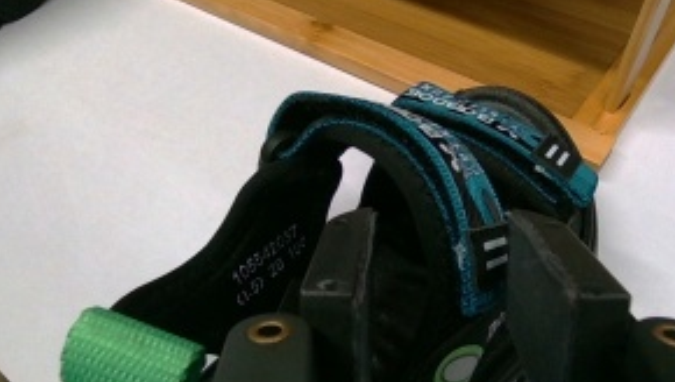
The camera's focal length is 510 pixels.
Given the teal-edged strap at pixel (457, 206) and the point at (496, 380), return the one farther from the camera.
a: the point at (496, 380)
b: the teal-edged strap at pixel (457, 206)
a
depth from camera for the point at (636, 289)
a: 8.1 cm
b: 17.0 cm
b
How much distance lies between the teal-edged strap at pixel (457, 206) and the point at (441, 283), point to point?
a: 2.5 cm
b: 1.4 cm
b
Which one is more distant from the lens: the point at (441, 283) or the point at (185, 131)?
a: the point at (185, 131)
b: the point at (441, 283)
a
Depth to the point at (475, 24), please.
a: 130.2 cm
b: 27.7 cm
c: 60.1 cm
b
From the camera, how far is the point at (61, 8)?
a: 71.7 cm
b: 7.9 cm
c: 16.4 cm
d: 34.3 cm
d
